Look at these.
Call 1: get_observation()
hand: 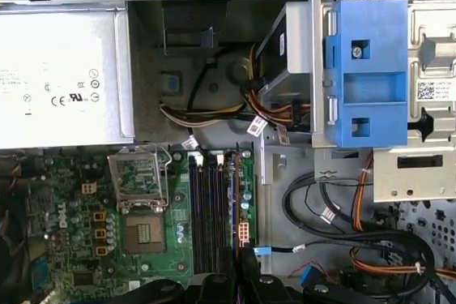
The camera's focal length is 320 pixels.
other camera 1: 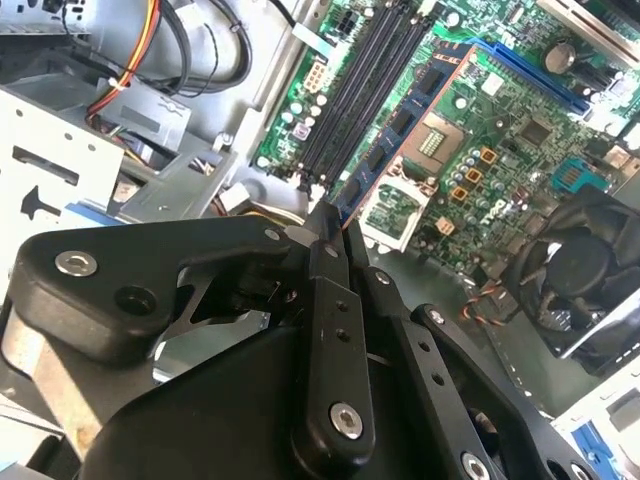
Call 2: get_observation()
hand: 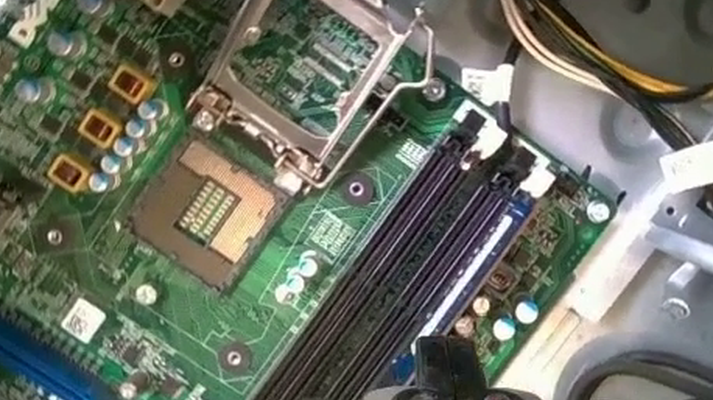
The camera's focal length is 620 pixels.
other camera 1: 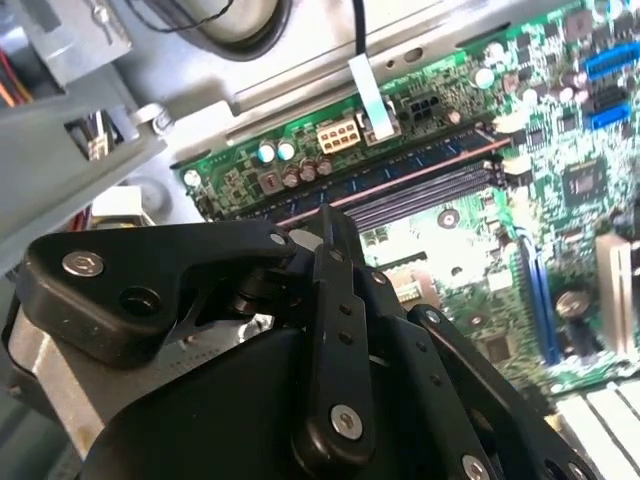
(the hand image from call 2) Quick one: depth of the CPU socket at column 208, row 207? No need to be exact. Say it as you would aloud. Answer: Twenty-one centimetres.
